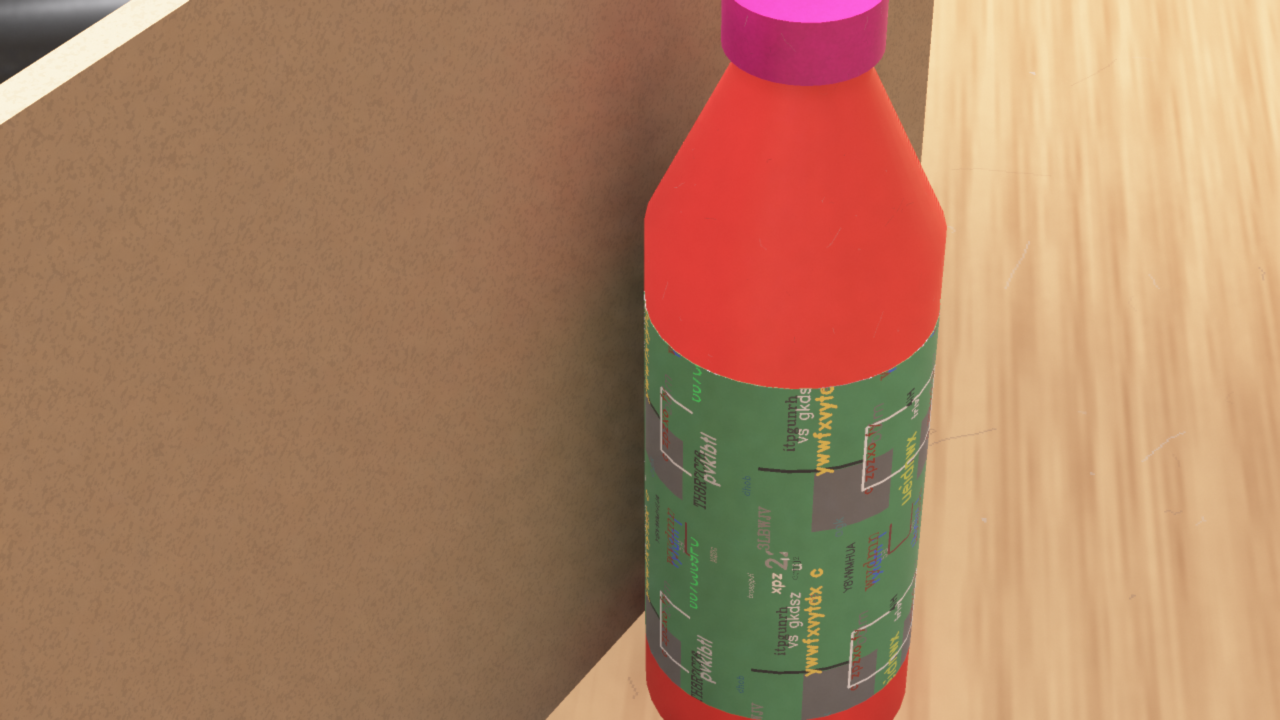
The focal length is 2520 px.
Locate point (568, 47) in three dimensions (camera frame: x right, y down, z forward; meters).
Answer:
(-0.013, -0.057, 0.458)

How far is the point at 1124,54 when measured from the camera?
76.2 centimetres

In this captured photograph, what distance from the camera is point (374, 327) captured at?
433 millimetres

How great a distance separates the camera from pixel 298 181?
1.308ft

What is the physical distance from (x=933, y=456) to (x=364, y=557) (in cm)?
20.2

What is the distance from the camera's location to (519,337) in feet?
1.573

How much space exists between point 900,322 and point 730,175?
43 millimetres

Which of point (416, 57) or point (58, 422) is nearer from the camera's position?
point (58, 422)

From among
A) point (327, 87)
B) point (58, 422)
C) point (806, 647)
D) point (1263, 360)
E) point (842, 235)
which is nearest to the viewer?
point (58, 422)

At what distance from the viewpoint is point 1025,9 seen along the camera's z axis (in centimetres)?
78.3

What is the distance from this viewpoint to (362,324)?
1.410 ft

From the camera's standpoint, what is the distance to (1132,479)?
611 millimetres

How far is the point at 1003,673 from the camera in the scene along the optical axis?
0.560m

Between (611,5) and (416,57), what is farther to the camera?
(611,5)

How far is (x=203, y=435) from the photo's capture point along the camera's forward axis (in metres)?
0.400

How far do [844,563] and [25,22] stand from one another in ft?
0.674

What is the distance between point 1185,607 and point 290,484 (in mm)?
239

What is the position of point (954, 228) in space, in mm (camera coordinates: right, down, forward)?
(86, -36, 692)

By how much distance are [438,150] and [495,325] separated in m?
0.049

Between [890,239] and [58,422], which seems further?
[890,239]

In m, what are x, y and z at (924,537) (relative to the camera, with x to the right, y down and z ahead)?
(0.067, 0.042, 0.595)

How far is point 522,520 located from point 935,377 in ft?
0.556

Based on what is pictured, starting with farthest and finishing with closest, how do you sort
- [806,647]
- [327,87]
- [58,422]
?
1. [806,647]
2. [327,87]
3. [58,422]
